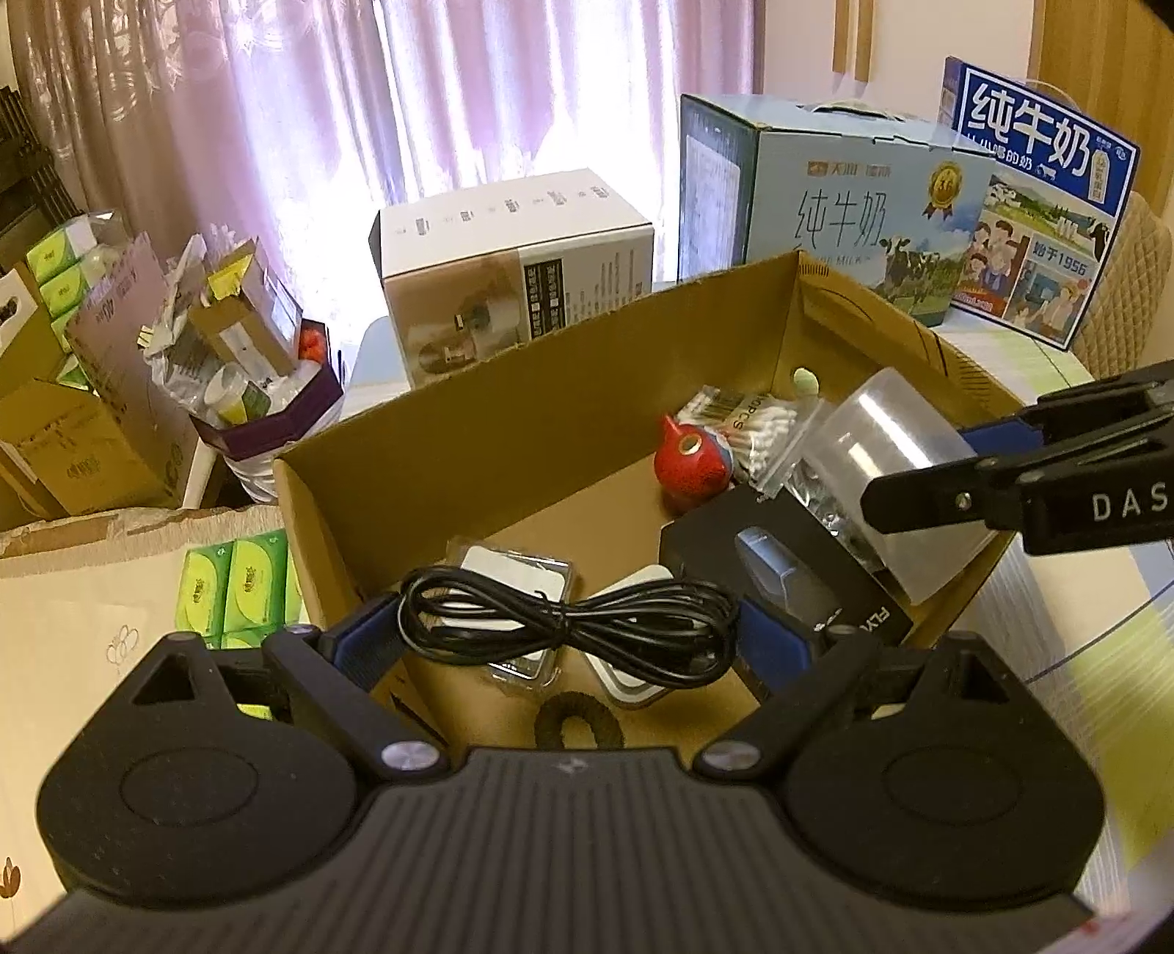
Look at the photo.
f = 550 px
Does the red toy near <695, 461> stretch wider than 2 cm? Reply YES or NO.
YES
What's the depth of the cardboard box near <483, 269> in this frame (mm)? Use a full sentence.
From the viewpoint of this photo, the cardboard box near <483, 269> is 314 mm away.
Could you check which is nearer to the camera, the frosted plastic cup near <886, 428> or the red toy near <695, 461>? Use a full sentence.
From the camera's viewpoint, the closer of the frosted plastic cup near <886, 428> and the red toy near <695, 461> is the frosted plastic cup.
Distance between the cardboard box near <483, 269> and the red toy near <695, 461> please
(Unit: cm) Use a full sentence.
The distance from the cardboard box near <483, 269> to the red toy near <695, 461> is 16.9 cm.
